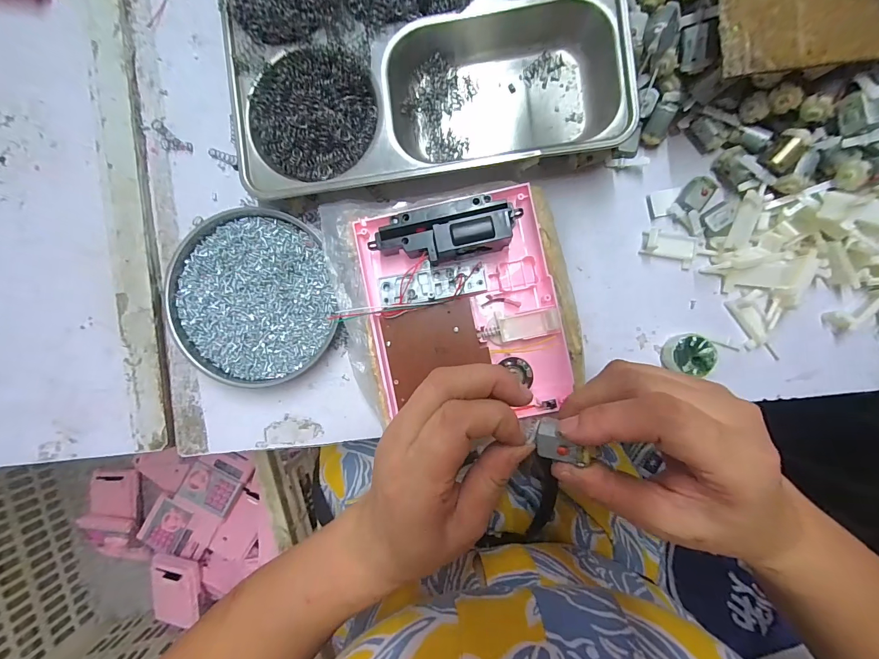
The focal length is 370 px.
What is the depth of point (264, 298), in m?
0.291
